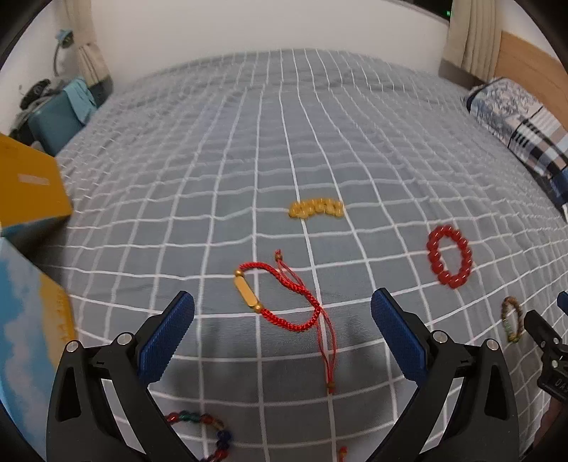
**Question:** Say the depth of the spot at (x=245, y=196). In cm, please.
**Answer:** 24.7 cm.

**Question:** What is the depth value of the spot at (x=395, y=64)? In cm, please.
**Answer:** 68.6 cm.

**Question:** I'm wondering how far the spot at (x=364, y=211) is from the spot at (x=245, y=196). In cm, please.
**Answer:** 13.6 cm.

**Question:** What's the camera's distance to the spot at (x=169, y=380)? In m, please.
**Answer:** 0.128 m.

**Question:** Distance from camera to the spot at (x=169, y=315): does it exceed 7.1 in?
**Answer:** Nope.

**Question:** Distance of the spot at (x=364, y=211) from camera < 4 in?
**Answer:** Nope.

